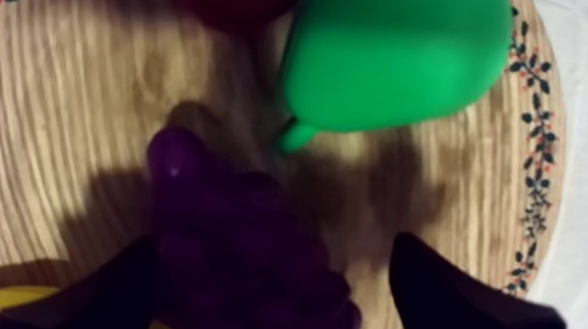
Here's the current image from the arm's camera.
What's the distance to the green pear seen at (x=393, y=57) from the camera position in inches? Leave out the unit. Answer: 3.7
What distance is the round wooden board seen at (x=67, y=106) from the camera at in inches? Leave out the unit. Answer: 4.7
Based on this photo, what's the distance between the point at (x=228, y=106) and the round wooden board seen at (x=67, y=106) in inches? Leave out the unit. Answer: 2.4
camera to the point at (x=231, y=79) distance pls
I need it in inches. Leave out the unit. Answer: 5.2
